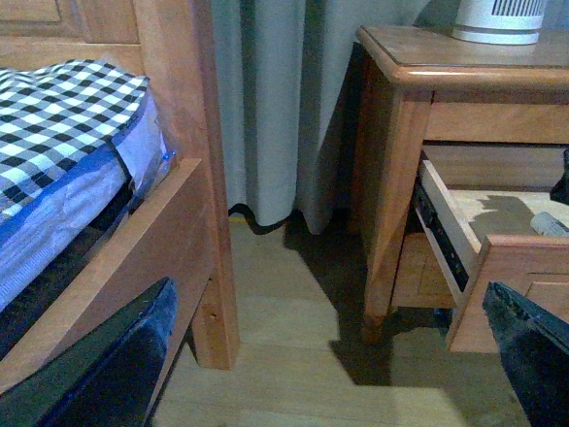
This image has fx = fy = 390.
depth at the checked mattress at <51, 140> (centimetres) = 27
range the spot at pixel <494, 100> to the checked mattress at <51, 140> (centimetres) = 44
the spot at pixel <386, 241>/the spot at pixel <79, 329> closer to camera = spot at pixel <79, 329>
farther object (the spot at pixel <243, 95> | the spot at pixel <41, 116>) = spot at pixel <243, 95>
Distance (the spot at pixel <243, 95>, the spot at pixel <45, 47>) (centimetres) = 48
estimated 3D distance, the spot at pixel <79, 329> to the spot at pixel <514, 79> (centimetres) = 47
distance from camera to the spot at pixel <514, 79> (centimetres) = 41
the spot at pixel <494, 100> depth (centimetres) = 44
